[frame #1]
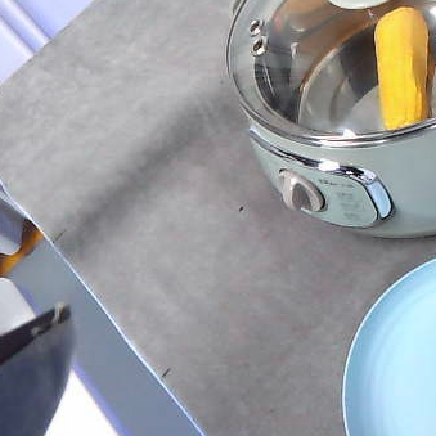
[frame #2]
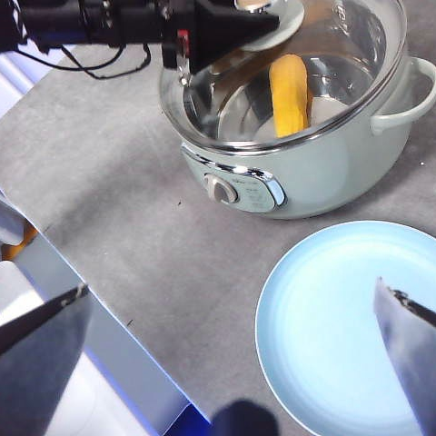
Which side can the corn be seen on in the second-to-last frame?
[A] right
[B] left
A
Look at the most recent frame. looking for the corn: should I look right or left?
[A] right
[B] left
A
